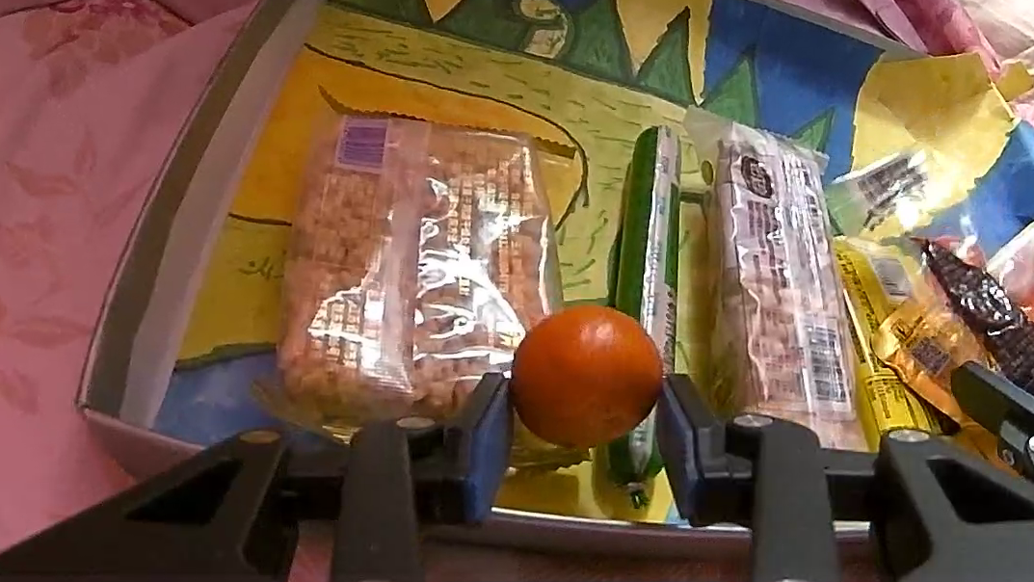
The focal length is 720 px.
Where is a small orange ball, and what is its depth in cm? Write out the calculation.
Pixel: (583, 369)
Opposite edges: (557, 312), (612, 439)
Apparent size = √((612 - 557)² + (439 - 312)²) = 138 px
Real size ≈ 2.9 cm
Depth = focal length × real size / apparent size = 720 × 2.9 / 138 = 15.1 cm
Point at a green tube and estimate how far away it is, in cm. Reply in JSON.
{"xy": [648, 230], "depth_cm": 22.3}
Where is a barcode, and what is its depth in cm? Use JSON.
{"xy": [364, 139], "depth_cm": 20.6}
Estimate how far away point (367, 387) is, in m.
0.160
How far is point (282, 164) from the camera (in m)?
0.217
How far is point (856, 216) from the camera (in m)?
0.289
